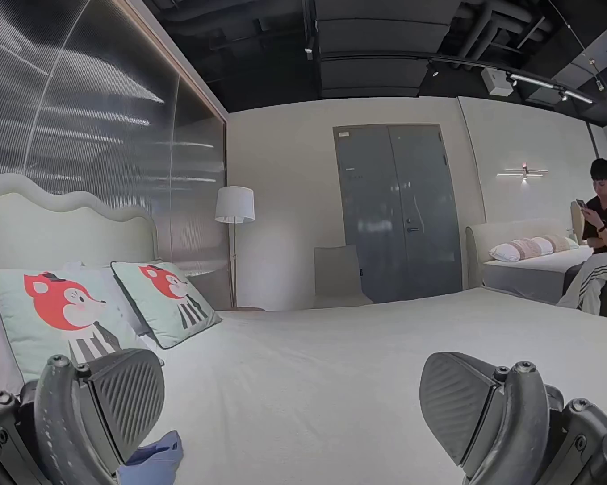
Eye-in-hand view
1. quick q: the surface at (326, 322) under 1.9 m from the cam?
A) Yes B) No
A
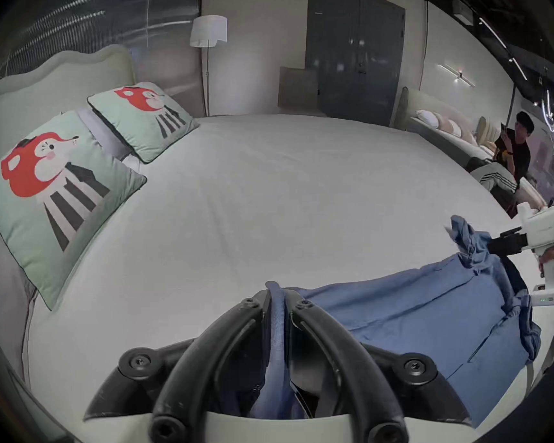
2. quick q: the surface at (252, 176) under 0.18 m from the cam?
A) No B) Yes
A
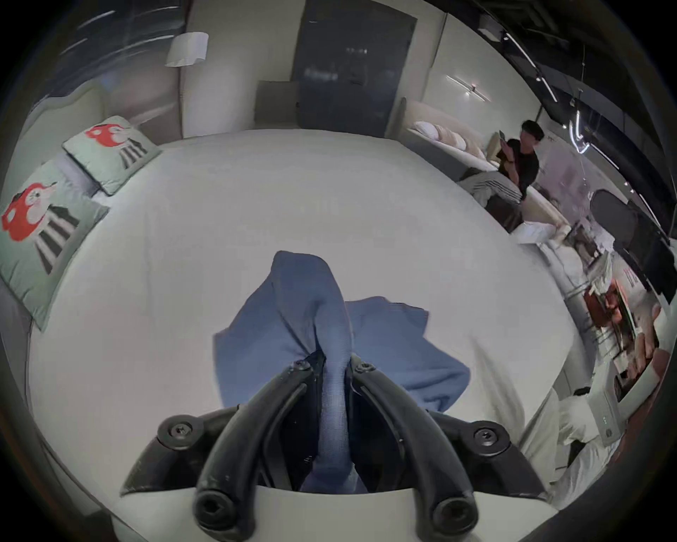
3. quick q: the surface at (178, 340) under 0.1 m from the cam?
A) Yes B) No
B
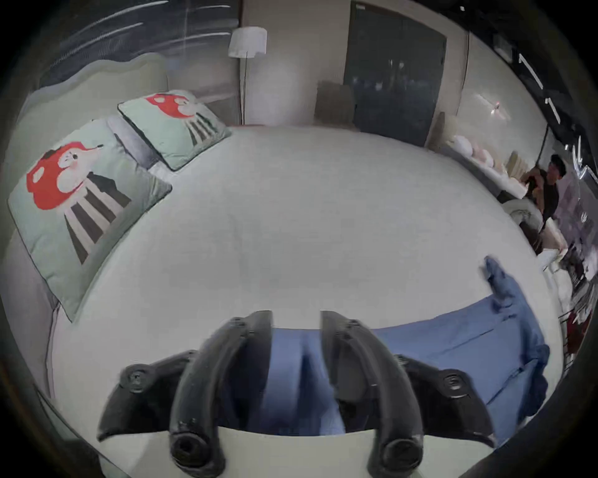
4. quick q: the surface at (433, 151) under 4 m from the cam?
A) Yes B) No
A
